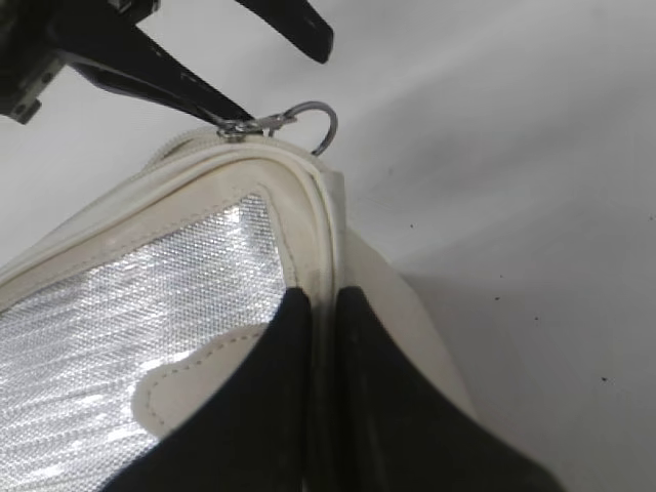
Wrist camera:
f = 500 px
Tell me if point column 600, row 421 is nearer to the camera than 0.12 m.
1. Yes 2. No
Answer:
2
In this picture, how far from the camera is point column 638, row 103?
1. 0.113 m 2. 1.107 m 3. 0.242 m 4. 0.517 m
Answer:
3
Find the depth of point column 402, row 82.
1. 0.301 m 2. 0.107 m 3. 0.064 m 4. 0.179 m
Answer:
1
What depth does the camera see point column 282, row 46 at?
1. 0.783 m 2. 0.355 m 3. 0.527 m
Answer:
2
What distance separates point column 296, row 131 from the camera?
1. 0.488 m 2. 0.315 m 3. 0.203 m 4. 0.131 m
Answer:
2
